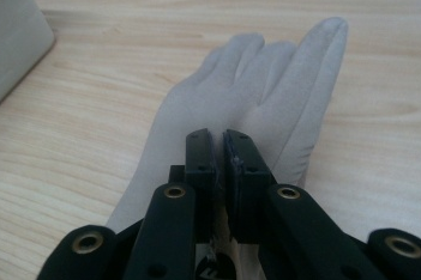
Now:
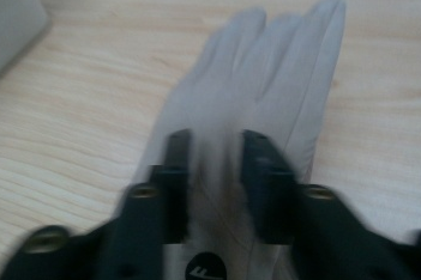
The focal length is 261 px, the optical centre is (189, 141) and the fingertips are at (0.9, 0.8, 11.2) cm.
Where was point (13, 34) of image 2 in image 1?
[21, 52]
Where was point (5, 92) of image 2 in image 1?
[15, 110]
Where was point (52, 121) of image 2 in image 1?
[60, 138]
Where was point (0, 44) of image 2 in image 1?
[9, 63]
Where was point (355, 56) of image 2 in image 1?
[351, 72]
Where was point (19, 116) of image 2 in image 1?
[29, 133]
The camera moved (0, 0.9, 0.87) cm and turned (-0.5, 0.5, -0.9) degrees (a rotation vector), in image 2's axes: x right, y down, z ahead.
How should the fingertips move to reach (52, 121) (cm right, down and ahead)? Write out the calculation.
Match in image 1: (60, 138)
Lens distortion: small
Without the rotation = (60, 138) rotated by (0.5, -0.5, 0.9) degrees = (57, 134)
Disparity in y = 134 - 121 = 13 px
Pixels from centre = 134 - 141 = -7 px
Depth = (focal length · move down - pixels from centre · move ahead) / disparity = (261 · 0.9 - (-7) · 0.87) / 13 = (234.9 - (-6.09)) / 13 = 240.99 / 13 = 18.5 cm
Right of the camera = (x - centre x) · depth / focal length = (52 - 189) · 18.5 / 261 = -9.7 cm
Down from the camera = (y - centre y) · depth / focal length = (121 - 141) · 18.5 / 261 = -1.4 cm
Offset = (right, down, depth) - fingertips = (-9.7, -1.4, 18.5) - (0.9, 0.8, 11.2) = (-10.6, -2.2, 7.3) cm
Between the fingers? no
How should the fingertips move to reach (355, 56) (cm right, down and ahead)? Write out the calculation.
Match in image 1: (351, 72)
Lens distortion: small
Without the rotation = (351, 72) rotated by (0.5, -0.5, 0.9) degrees = (349, 72)
Disparity in y = 72 - 56 = 16 px
Pixels from centre = 72 - 141 = -69 px
Depth = (focal length · move down - pixels from centre · move ahead) / disparity = (261 · 0.9 - (-69) · 0.87) / 16 = (234.9 - (-60.03)) / 16 = 294.93 / 16 = 18.4 cm
Right of the camera = (x - centre x) · depth / focal length = (355 - 189) · 18.4 / 261 = 11.7 cm
Down from the camera = (y - centre y) · depth / focal length = (56 - 141) · 18.4 / 261 = -6.0 cm
Offset = (right, down, depth) - fingertips = (11.7, -6.0, 18.4) - (0.9, 0.8, 11.2) = (10.8, -6.8, 7.2) cm
Between the fingers? no
